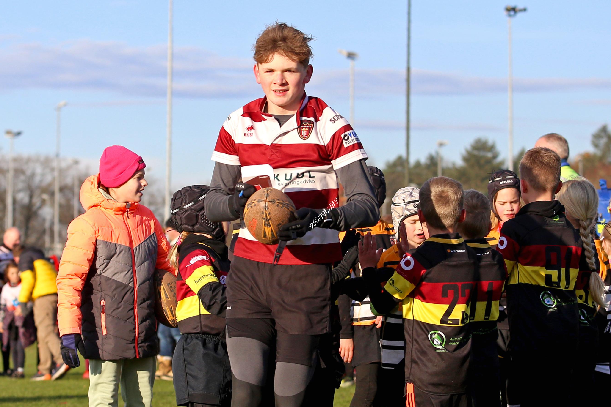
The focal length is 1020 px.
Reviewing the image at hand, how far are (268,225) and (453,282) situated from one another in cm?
108

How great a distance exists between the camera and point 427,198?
4.91 metres

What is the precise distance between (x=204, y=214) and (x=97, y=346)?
1514 millimetres

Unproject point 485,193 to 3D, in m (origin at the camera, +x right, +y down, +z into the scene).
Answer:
(1.43, -0.08, 8.12)

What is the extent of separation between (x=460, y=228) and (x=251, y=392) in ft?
4.29

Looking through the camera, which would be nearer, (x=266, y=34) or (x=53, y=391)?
(x=266, y=34)

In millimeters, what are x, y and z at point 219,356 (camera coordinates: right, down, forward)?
(-435, 780, 5182)

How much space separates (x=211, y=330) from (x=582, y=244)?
1995mm

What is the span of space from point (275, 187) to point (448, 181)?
0.91 meters

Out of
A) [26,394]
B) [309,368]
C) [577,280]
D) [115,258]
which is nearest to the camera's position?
[309,368]

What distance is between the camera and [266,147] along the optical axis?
4626 mm

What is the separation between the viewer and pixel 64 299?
20.3 feet

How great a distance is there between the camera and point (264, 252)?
4.51 m

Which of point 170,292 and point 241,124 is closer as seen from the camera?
point 241,124

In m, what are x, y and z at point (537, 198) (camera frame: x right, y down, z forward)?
(1.23, -0.03, 5.41)

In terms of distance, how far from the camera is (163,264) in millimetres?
6632

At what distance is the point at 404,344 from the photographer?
18.9ft

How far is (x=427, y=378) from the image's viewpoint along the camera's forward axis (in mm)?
4814

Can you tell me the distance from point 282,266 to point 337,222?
358 mm

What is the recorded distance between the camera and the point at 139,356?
20.7ft

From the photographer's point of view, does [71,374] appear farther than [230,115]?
Yes

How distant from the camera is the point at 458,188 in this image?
4928 millimetres

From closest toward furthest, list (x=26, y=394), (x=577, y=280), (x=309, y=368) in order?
(x=309, y=368) → (x=577, y=280) → (x=26, y=394)
